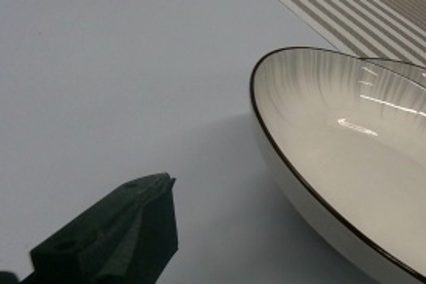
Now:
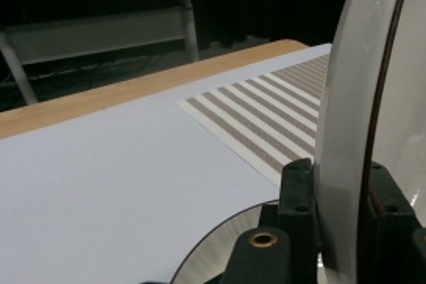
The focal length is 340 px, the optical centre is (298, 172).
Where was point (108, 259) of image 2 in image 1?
[208, 83]
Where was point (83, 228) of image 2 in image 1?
[180, 54]
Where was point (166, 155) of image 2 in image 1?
[249, 16]
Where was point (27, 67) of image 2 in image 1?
out of view
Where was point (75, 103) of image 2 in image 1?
out of view
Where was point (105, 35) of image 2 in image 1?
out of view
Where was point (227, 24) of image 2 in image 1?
out of view
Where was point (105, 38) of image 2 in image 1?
out of view
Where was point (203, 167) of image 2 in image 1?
[287, 34]
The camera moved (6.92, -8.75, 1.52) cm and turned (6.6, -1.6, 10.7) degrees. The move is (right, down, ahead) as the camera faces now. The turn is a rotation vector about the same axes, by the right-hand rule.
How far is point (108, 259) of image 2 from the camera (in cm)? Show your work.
Same point in image 1: (208, 83)
Lens distortion: small
Corrected for the turn = (208, 83) rotated by (-6.6, 1.6, -10.7) degrees = (209, 141)
Disparity in y = 141 - 259 = -118 px
Pixels from centre = 141 - 172 = -31 px
Depth = (focal length × move down - pixels from centre × move ahead) / disparity = (340 × (-8.75) - (-31) × 1.52) / (-118) = (-2975 - (-47.12)) / (-118) = -2927.88 / (-118) = 24.8 cm
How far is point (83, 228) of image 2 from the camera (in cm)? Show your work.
Same point in image 1: (180, 54)
Lens distortion: small
Corrected for the turn = (180, 54) rotated by (-6.6, 1.6, -10.7) degrees = (178, 119)
Disparity in y = 119 - 228 = -109 px
Pixels from centre = 119 - 172 = -53 px
Depth = (focal length × move down - pixels from centre × move ahead) / disparity = (340 × (-8.75) - (-53) × 1.52) / (-109) = (-2975 - (-80.56)) / (-109) = -2894.44 / (-109) = 26.6 cm
